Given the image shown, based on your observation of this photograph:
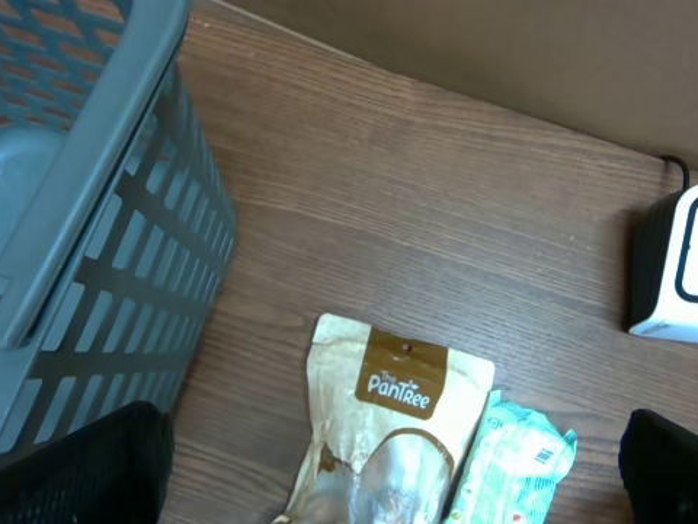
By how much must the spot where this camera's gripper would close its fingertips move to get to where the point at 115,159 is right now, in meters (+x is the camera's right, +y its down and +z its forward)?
(-0.085, -0.068, 0.069)

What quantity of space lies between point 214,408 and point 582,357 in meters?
0.318

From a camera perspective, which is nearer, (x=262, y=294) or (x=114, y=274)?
(x=114, y=274)

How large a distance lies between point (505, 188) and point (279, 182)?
211mm

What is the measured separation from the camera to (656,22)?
30.9 centimetres

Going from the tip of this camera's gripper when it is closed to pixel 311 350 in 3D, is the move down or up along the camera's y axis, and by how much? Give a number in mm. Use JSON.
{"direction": "down", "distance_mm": 37}

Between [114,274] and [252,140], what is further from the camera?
[252,140]

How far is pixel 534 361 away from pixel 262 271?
251 millimetres

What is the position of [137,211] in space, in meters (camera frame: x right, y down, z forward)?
(-0.099, -0.024, 0.232)

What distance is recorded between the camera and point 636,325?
38.1 centimetres

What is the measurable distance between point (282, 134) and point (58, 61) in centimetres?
18.3

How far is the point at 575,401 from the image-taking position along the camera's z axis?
1.280ft

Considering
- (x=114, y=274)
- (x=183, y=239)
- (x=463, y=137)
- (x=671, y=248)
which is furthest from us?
(x=463, y=137)

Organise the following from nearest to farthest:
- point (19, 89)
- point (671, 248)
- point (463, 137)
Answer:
point (671, 248), point (19, 89), point (463, 137)

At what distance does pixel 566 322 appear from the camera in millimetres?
405

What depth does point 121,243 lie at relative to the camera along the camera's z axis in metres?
0.220

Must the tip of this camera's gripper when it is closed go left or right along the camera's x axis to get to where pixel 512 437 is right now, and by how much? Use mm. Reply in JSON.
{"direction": "right", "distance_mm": 123}

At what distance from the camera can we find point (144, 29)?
17.0 cm

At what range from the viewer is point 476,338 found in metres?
0.405

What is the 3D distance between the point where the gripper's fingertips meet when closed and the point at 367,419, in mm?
275

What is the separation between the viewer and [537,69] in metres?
0.398

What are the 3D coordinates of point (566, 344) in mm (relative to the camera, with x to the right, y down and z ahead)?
(192, 73, 401)

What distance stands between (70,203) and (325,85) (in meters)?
0.351

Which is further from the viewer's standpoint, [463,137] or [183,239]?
[463,137]

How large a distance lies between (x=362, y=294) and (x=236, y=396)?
0.444 feet

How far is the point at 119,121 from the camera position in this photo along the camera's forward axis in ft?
0.535

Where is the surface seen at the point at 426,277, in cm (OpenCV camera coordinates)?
(7.0, 1.4, 41.9)
